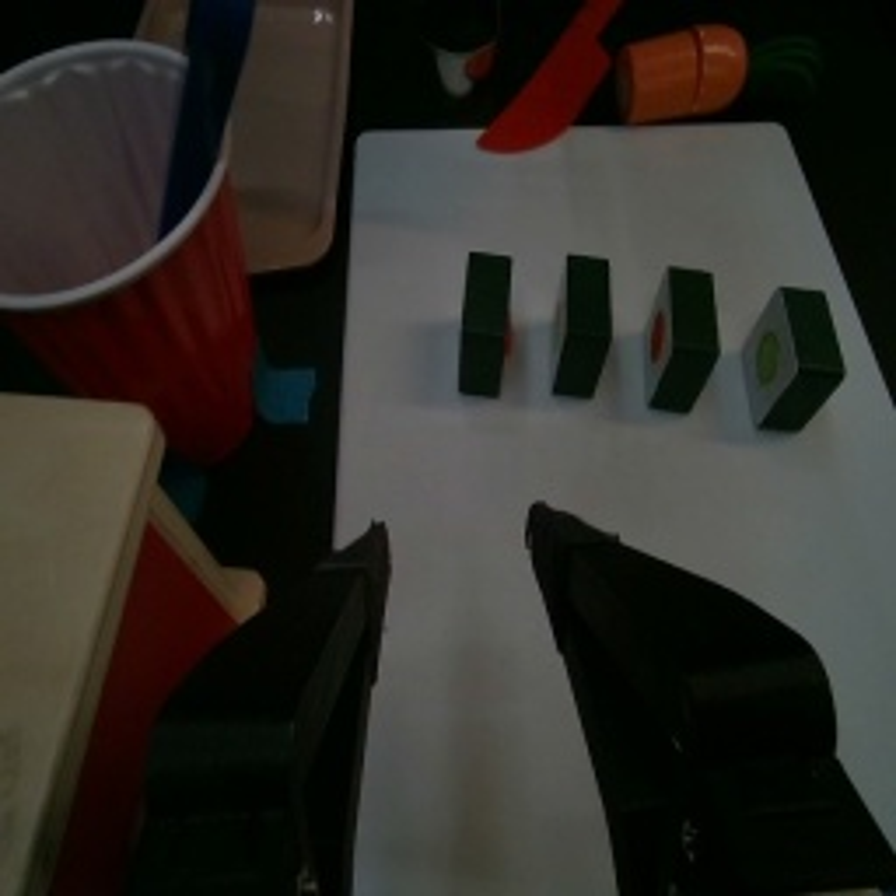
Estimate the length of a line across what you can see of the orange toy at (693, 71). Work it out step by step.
True size: about 8.0 cm
Edge pixels: (619, 81), (747, 65)
Size in the image = sqrt((747 - 619)^2 + (81 - 65)^2) = 129 px
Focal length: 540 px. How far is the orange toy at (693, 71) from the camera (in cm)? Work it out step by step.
Depth = focal length * true size / size in the image = 540 * 8.0 / 129 = 33.5 cm
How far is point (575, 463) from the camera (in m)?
0.26
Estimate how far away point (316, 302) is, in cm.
29.4
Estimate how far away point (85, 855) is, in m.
0.13
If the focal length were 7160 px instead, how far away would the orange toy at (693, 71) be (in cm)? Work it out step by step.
Depth = focal length * true size / size in the image = 7160 * 8.0 / 129 = 444.0 cm
